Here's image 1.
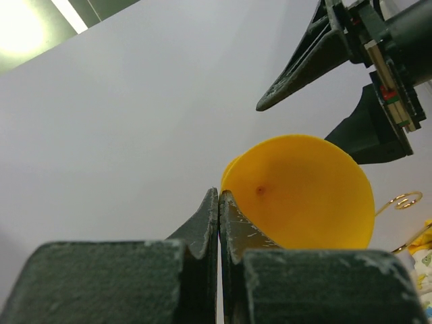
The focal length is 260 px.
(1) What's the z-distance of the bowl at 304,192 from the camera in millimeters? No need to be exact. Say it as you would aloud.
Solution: one hundred sixty-eight millimetres
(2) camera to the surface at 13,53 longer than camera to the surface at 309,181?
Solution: yes
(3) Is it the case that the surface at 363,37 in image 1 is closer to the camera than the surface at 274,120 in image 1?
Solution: yes
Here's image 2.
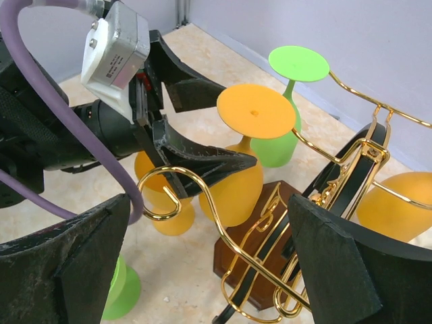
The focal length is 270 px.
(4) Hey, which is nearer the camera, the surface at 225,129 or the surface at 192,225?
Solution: the surface at 192,225
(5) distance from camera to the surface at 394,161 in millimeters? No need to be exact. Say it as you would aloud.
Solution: five hundred eighty-five millimetres
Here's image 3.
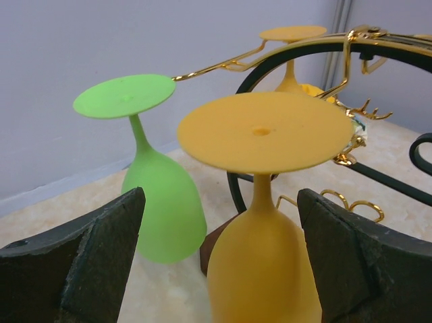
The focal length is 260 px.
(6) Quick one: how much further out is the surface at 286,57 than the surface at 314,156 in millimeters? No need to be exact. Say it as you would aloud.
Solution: one hundred nine millimetres
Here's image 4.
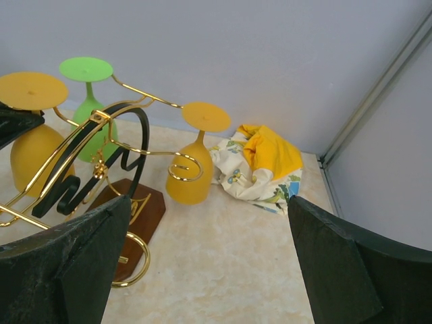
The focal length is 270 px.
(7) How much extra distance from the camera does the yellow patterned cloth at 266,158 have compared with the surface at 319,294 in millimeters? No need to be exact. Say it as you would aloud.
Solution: four hundred ninety-one millimetres
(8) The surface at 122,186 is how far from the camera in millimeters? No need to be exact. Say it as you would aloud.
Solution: five hundred sixty-nine millimetres
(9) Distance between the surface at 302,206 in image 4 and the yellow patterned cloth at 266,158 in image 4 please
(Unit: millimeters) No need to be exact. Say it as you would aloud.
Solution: four hundred seventy-eight millimetres
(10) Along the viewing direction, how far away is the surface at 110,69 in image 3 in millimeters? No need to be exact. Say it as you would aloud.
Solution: four hundred sixty-three millimetres
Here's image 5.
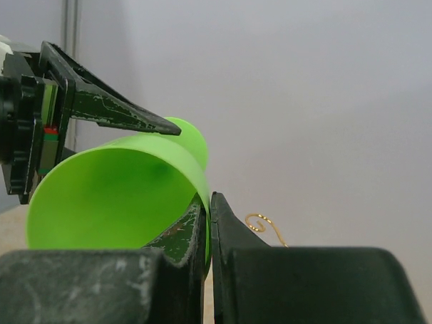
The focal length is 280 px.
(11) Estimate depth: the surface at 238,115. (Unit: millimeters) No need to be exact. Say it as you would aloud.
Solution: six hundred thirty-five millimetres
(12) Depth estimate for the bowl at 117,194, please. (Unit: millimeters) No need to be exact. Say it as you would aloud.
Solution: one hundred seventy millimetres
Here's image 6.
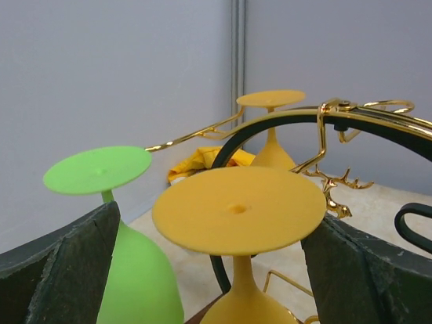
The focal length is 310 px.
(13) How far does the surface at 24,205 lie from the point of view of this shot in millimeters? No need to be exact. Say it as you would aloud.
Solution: four hundred thirty millimetres
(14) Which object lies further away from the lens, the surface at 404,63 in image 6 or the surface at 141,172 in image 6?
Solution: the surface at 404,63 in image 6
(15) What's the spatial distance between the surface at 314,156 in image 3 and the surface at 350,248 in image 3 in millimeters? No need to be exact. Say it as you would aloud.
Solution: thirty-three millimetres
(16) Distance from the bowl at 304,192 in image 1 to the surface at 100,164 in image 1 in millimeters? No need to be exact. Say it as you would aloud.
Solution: five hundred ninety-seven millimetres
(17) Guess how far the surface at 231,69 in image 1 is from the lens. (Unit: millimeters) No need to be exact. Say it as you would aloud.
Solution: six hundred eighty-seven millimetres
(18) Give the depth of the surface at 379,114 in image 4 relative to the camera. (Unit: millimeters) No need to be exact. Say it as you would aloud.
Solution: six hundred forty-one millimetres
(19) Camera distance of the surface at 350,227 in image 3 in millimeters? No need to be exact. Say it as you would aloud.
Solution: ninety millimetres
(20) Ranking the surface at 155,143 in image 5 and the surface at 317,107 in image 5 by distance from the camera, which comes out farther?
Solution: the surface at 317,107 in image 5
